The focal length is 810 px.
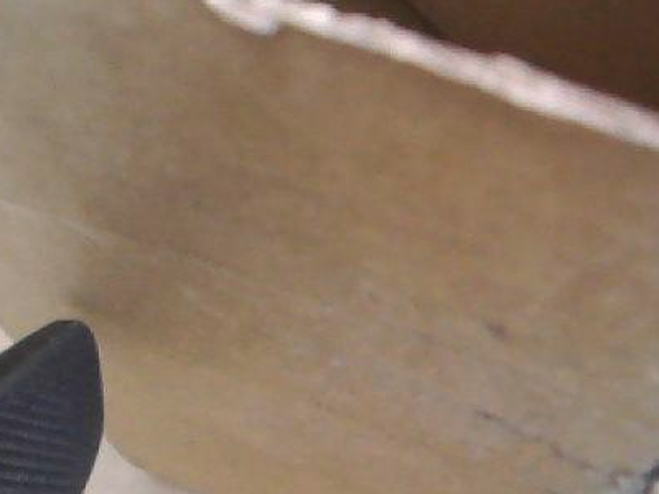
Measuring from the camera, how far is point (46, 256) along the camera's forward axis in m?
0.122

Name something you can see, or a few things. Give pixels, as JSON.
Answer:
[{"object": "wall", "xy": [368, 274]}]

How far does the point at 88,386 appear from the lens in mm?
122

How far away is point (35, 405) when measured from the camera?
10.7 cm

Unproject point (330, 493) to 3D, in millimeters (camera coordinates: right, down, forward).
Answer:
(0, 48, 165)

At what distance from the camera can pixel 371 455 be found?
135 mm

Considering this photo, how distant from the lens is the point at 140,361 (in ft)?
0.470

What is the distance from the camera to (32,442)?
0.353 feet

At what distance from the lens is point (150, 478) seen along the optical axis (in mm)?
231

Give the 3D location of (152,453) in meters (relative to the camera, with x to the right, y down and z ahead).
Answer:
(-0.040, 0.047, 0.198)

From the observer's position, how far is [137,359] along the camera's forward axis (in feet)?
0.470
